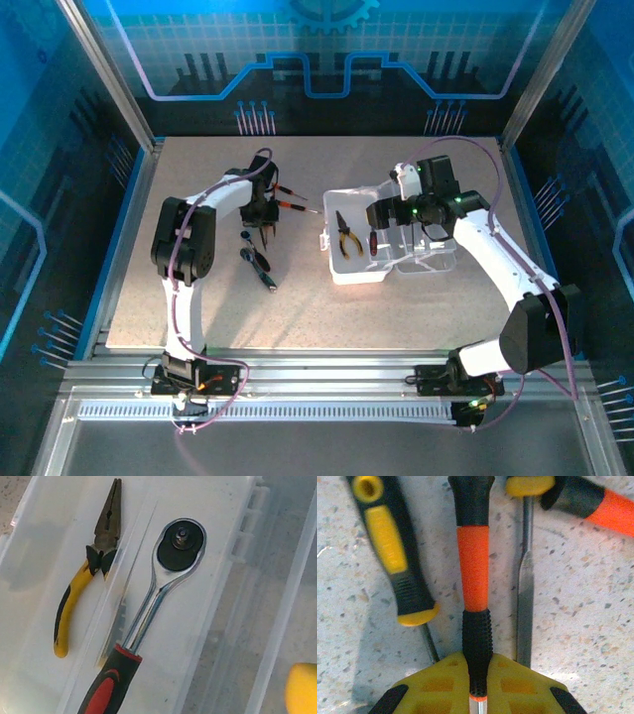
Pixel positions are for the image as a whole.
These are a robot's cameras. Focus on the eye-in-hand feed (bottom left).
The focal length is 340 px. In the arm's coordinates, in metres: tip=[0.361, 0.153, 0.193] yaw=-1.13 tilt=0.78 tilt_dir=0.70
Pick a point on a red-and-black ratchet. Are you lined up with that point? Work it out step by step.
Red-and-black ratchet: at (134, 647)
Spot straight below the gripper: (174, 664)
Gap right in the picture ~ -0.014 m
Gap up in the picture ~ 0.012 m
Picture right, in the arm's axes = (cos(yaw), sin(yaw)) = (cos(-1.13), sin(-1.13)) = (0.427, -0.904)
Picture up, in the arm's axes = (-sin(yaw), cos(yaw)) = (0.904, 0.427)
Move = gap right * picture right + gap up * picture up = -0.014 * (0.427, -0.904) + 0.012 * (0.904, 0.427) = (0.005, 0.018) m
New position = tip + move = (0.361, 0.153) + (0.005, 0.018) = (0.366, 0.171) m
Length of the move = sqrt(0.005**2 + 0.018**2) = 0.019 m
Lined up (within 0.02 m)? 0.019 < 0.02, so yes
